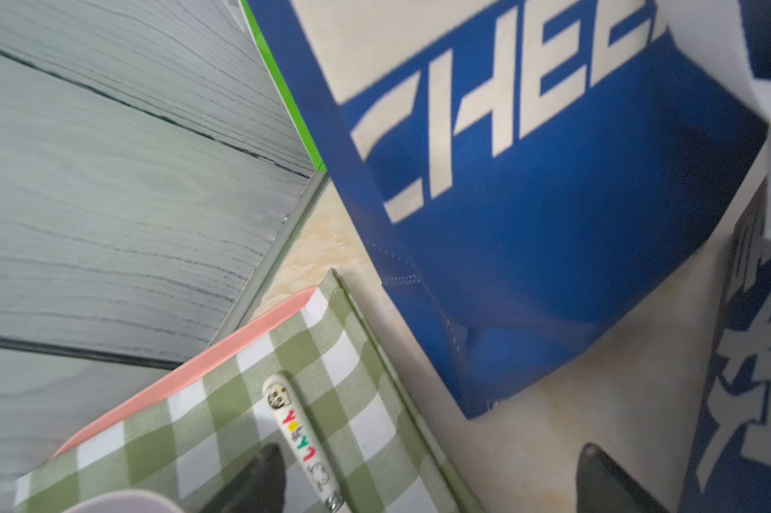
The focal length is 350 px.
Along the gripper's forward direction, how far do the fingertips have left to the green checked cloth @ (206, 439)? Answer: 0.070 meters.
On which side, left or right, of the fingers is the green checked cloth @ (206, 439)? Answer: Left.
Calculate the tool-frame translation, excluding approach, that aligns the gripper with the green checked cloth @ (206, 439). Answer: Left: 0.119 meters, down: 0.086 meters.
